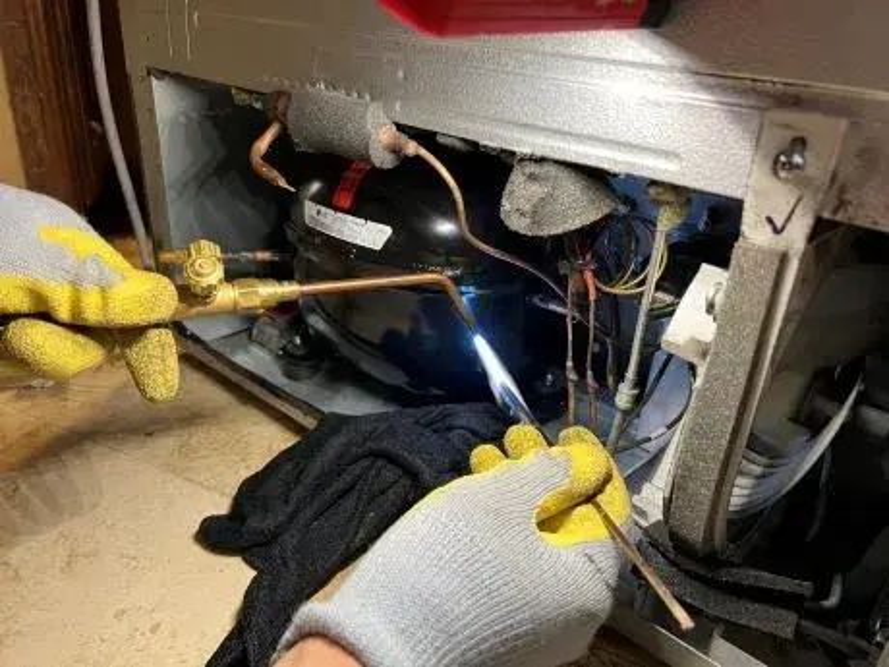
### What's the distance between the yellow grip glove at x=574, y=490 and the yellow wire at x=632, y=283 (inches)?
6.6

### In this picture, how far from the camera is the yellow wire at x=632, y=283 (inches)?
29.2

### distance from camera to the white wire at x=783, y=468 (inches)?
25.5

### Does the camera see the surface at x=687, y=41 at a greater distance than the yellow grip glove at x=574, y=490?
no

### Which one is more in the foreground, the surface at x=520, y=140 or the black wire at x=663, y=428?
surface at x=520, y=140

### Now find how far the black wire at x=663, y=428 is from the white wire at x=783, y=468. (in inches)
4.2

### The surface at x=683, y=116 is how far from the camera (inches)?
22.1

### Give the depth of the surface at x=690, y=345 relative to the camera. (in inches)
23.5

